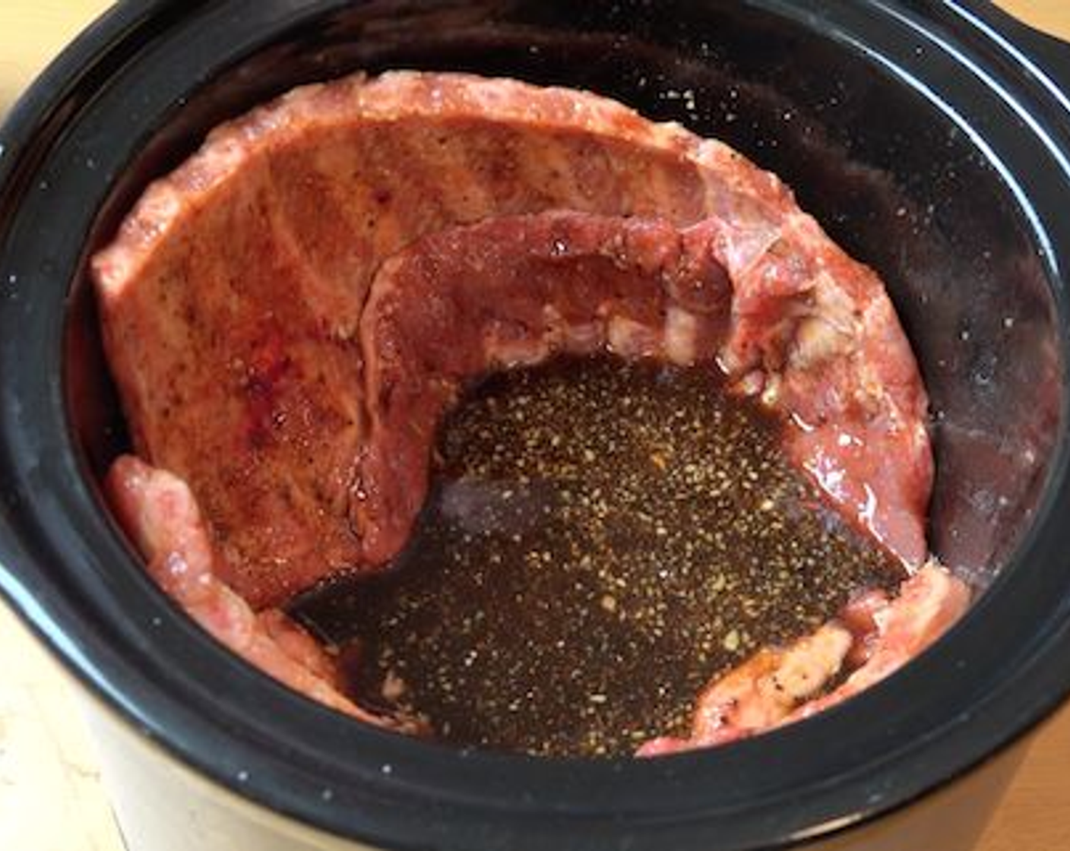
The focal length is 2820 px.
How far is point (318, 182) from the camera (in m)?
0.709
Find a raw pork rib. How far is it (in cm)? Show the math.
Location: (466, 284)
Edge pixels: (99, 303), (921, 393)
Apparent size = √((921 - 99)² + (393 - 303)²) = 827 px
Real size ≈ 21.0 cm
Depth = focal length × real size / apparent size = 2820 × 21.0 / 827 = 71.6 cm
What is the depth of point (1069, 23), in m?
0.898
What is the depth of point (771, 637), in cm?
70.0
